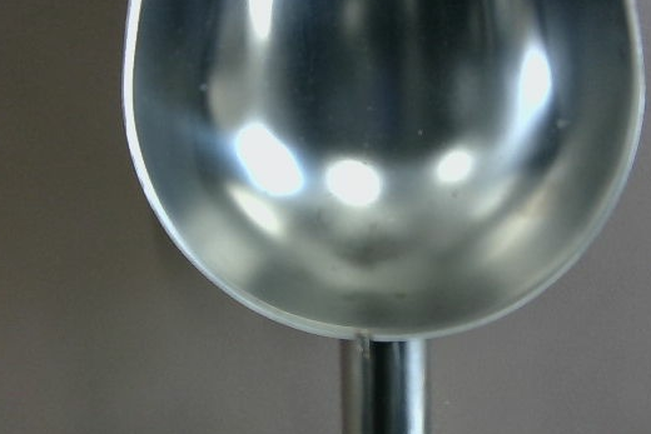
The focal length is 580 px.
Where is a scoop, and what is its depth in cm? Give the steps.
Pixel: (383, 78)
Endpoints: (137, 168), (629, 168)
Apparent size = 629 - 137 = 492 px
Physical size: about 10.6 cm
Distance from the camera = focal length * physical size / apparent size = 580 * 10.6 / 492 = 12.5 cm
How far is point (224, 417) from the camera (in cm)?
18.9
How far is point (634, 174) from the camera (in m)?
0.18
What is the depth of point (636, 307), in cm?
19.0
